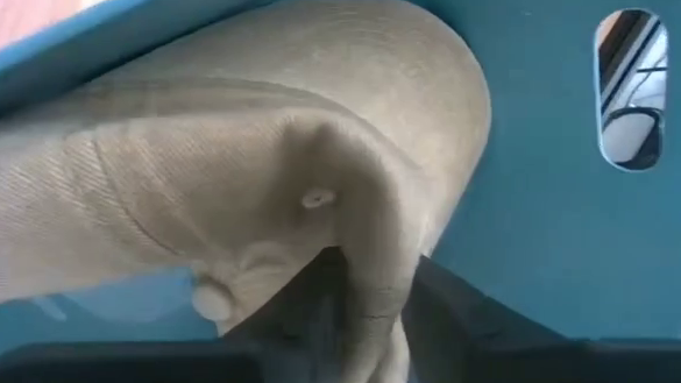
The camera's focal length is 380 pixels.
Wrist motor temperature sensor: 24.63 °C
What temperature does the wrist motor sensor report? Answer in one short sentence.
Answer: The wrist motor sensor reports 24.63 °C.
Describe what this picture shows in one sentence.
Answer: A beige cap is held between the dark fingers of a gripper over a blue-green plastic container with an oval handle hole, through which part of the background can be seen.
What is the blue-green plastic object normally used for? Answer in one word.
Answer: Storage
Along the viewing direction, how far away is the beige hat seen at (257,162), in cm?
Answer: 8.5
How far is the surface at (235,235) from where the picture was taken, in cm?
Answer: 9.8
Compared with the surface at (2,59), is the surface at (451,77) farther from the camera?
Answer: yep
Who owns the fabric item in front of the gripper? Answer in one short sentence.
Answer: I can't tell from the photo who owns it.
